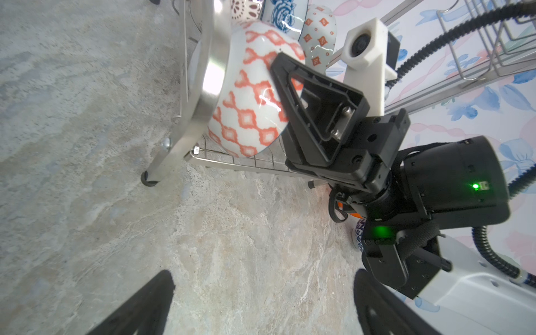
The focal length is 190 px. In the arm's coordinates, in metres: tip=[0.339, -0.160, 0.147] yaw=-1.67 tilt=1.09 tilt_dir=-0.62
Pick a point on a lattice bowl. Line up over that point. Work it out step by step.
Lattice bowl: pixel (249, 116)
Where the gripper would land: (170, 267)
Error right in the image ~ -0.006 m (measured parallel to the ground, though from here the point appears right of the landing spot)
Error up in the image ~ 0.094 m
Image right, in the arm's axes = (cos(yaw), sin(yaw)) = (cos(-1.67), sin(-1.67)) = (-0.099, -0.995)
Image up, in the arm's axes = (-sin(yaw), cos(yaw)) = (0.995, -0.099)
Move = error right * image right + error up * image up = -0.006 * (-0.099, -0.995) + 0.094 * (0.995, -0.099) = (0.094, -0.003) m
New position = tip + move = (0.339, -0.160) + (0.094, -0.003) = (0.433, -0.163) m
Length of the move = sqrt(0.094**2 + (-0.003)**2) = 0.094 m
Lined up before moving (within 0.02 m)? 0.094 >= 0.02, so no
